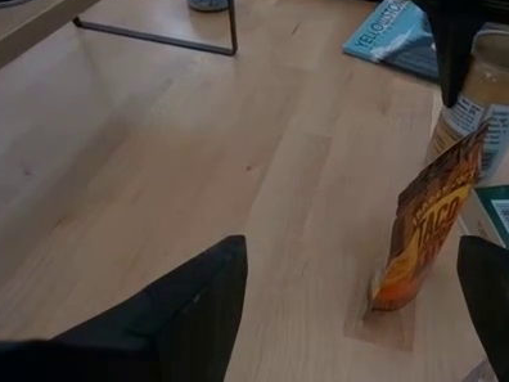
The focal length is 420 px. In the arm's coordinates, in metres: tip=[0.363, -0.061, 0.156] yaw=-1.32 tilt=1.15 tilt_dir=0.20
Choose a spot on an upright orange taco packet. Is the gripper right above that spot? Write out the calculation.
Upright orange taco packet: at (427, 228)
Spot straight below the gripper: below the picture
Offset right in the picture ≈ 0.054 m
Offset up in the picture ≈ 0.073 m
Picture right, in the arm's axes = (cos(yaw), sin(yaw)) = (cos(-1.32), sin(-1.32)) = (0.248, -0.969)
Picture up, in the arm's axes = (-sin(yaw), cos(yaw)) = (0.969, 0.248)
Move = offset right × picture right + offset up × picture up = 0.054 × (0.248, -0.969) + 0.073 × (0.969, 0.248) = (0.084, -0.034) m
Goal = tip + move = (0.363, -0.061) + (0.084, -0.034) = (0.447, -0.095) m
Distance to move = √(0.084² + (-0.034)²) = 0.091 m
Lined up (within 0.02 m)? 0.091 ≥ 0.02, so no
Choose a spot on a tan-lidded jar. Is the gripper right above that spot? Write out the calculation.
Tan-lidded jar: at (496, 91)
Spot straight below the gripper: below the picture
Offset right in the picture ≈ 0.114 m
Offset up in the picture ≈ 0.173 m
Picture right, in the arm's axes = (cos(yaw), sin(yaw)) = (cos(-1.32), sin(-1.32)) = (0.248, -0.969)
Picture up, in the arm's axes = (-sin(yaw), cos(yaw)) = (0.969, 0.248)
Move = offset right × picture right + offset up × picture up = 0.114 × (0.248, -0.969) + 0.173 × (0.969, 0.248) = (0.196, -0.068) m
Goal = tip + move = (0.363, -0.061) + (0.196, -0.068) = (0.559, -0.129) m
Distance to move = √(0.196² + (-0.068)²) = 0.207 m
Lined up (within 0.02 m)? 0.207 ≥ 0.02, so no
